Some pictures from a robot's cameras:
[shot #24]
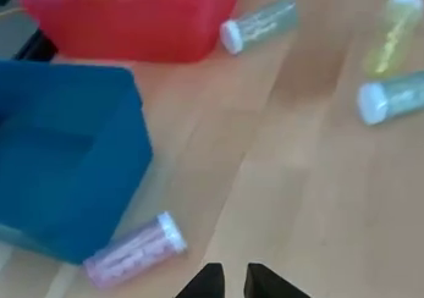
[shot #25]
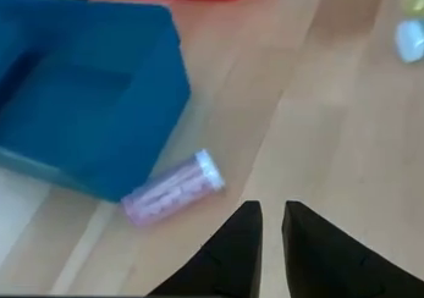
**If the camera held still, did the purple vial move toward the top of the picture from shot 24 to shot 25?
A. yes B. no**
A

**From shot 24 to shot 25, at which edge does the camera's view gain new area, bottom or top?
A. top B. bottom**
B

